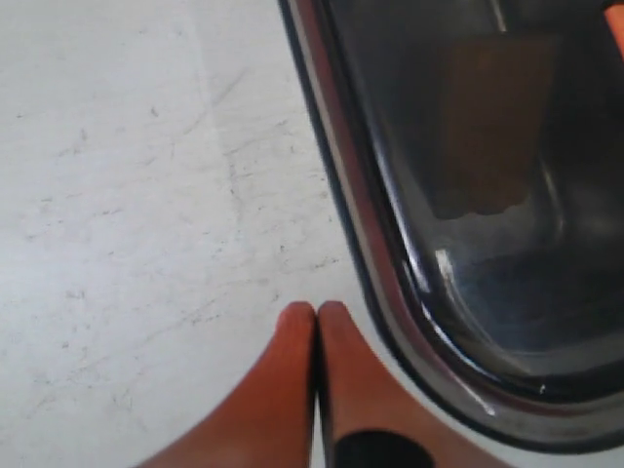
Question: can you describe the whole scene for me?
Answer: a shiny metal container with rounded corners sits on a worn, off-white surface on the right side of the view. there's a brownish patch inside it and a bit of something bright orange near the top right corner. the reddish fingers of a gripper poke in from the bottom.

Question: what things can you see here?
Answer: a shiny dark metal container, a scuffed white surface, reddish gripper fingers and a bit of something orange.

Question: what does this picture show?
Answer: it's a close-up from a gripper's camera, with its reddish fingers next to a shiny metal container on a scratched white surface.

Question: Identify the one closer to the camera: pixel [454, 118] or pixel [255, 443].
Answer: pixel [255, 443]

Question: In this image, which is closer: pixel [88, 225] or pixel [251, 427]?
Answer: pixel [251, 427]

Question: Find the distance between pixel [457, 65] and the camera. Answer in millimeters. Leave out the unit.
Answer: 183

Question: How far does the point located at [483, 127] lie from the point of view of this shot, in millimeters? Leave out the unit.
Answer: 181

